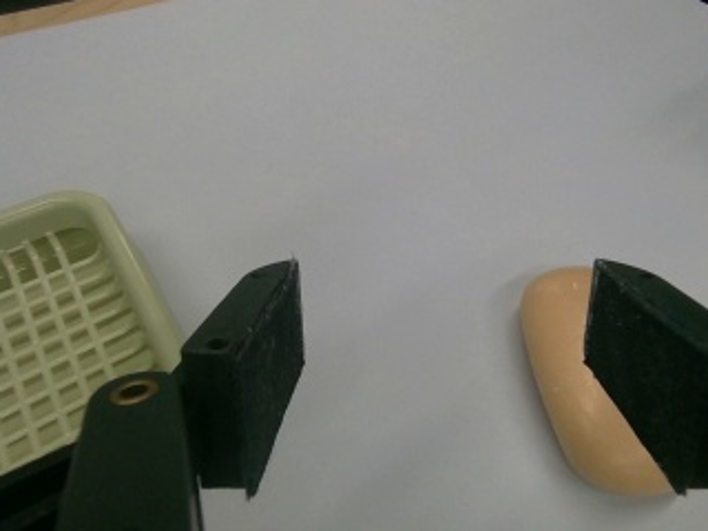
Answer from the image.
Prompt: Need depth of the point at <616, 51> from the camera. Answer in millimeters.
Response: 340 mm

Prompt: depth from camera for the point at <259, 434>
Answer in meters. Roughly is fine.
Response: 0.08 m

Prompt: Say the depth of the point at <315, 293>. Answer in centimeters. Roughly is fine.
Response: 21 cm

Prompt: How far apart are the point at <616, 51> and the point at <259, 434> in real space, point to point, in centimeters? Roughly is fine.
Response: 38 cm

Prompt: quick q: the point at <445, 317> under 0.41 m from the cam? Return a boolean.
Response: True

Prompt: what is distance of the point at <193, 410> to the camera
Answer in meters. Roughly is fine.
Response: 0.07 m

